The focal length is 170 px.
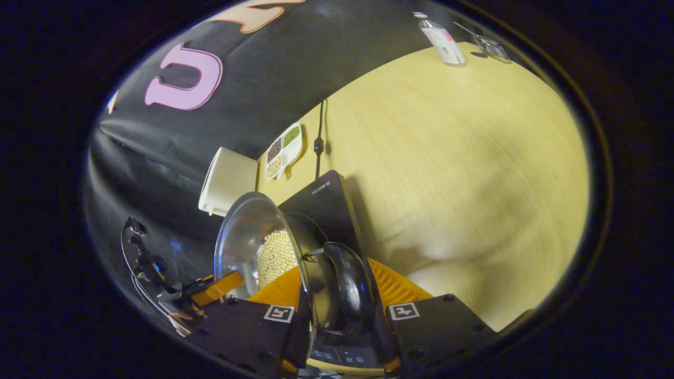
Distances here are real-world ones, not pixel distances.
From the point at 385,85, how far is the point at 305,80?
0.210 m

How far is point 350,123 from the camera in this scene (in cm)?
32.3

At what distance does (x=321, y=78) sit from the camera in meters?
0.354

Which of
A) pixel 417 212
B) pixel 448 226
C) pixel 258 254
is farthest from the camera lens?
pixel 258 254

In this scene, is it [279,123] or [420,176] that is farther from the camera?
[279,123]

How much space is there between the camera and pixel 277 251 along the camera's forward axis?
0.744 ft

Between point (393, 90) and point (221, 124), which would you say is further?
point (221, 124)

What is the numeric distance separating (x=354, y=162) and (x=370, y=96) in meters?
0.197

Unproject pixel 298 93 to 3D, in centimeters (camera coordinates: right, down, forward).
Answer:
(-10.9, -31.6, 38.8)

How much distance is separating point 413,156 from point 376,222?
0.120m

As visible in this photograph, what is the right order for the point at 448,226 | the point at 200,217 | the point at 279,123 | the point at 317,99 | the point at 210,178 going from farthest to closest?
the point at 200,217 > the point at 279,123 > the point at 317,99 > the point at 210,178 > the point at 448,226

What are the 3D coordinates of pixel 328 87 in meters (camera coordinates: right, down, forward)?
(-0.025, -0.339, 0.390)

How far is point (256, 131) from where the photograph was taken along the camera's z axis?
473 mm

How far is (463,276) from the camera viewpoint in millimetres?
130

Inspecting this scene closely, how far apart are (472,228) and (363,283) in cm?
15.1

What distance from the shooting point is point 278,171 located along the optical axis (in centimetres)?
41.2

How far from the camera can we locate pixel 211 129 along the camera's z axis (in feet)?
1.297

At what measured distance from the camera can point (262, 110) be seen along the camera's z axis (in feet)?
1.334

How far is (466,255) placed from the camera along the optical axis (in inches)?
5.46

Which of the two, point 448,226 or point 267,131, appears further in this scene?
point 267,131

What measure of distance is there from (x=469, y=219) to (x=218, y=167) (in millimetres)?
572

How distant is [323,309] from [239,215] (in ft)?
0.679

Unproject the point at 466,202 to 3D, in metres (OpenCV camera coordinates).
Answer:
(0.154, 0.012, 0.159)
